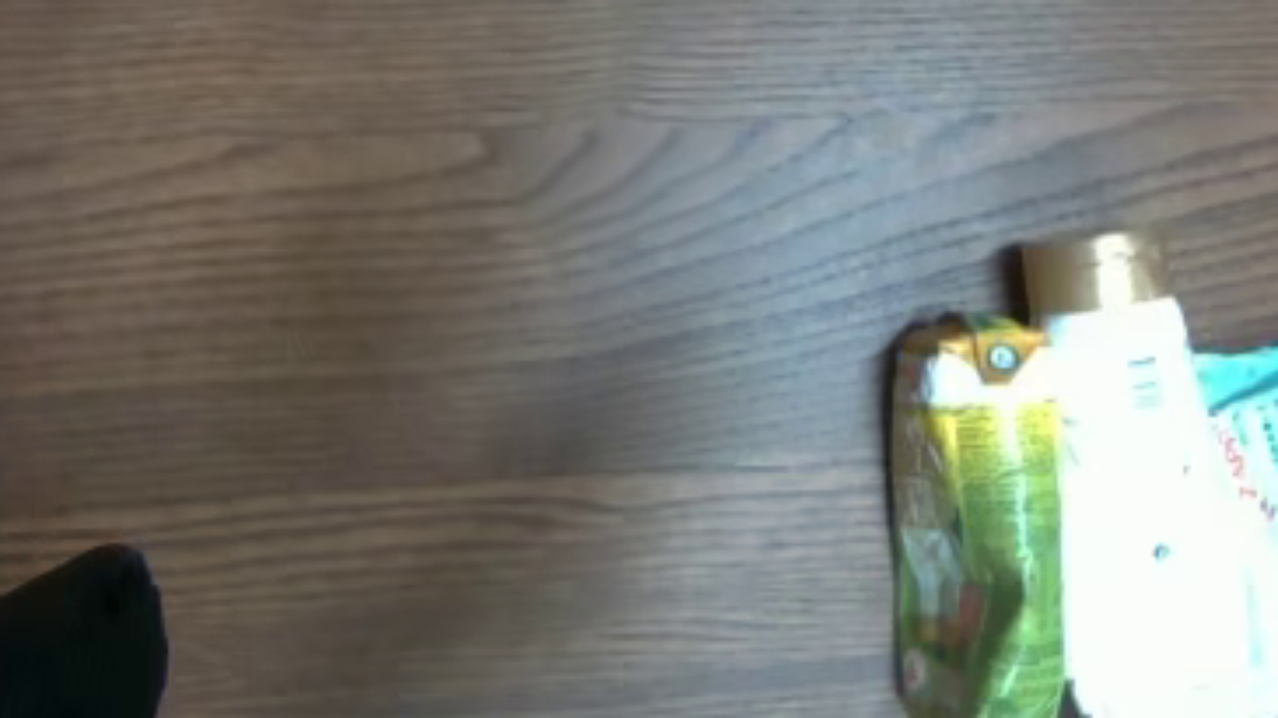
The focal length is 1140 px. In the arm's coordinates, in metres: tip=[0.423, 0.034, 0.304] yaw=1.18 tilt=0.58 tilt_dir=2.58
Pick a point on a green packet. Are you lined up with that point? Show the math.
Green packet: pixel (971, 397)
Spot straight below the gripper: (637, 402)
Error right in the image ≈ 0.104 m
Error up in the image ≈ 0.005 m
Image right, in the arm's axes = (cos(yaw), sin(yaw)) = (cos(1.18), sin(1.18)) = (0.381, 0.925)
Image up, in the arm's axes = (-sin(yaw), cos(yaw)) = (-0.925, 0.381)
Move = error right × image right + error up × image up = 0.104 × (0.381, 0.925) + 0.005 × (-0.925, 0.381) = (0.035, 0.098) m
Goal = tip + move = (0.423, 0.034) + (0.035, 0.098) = (0.458, 0.132) m
Length of the move = √(0.035² + 0.098²) = 0.104 m
Lined up (within 0.02 m)? 0.104 ≥ 0.02, so no
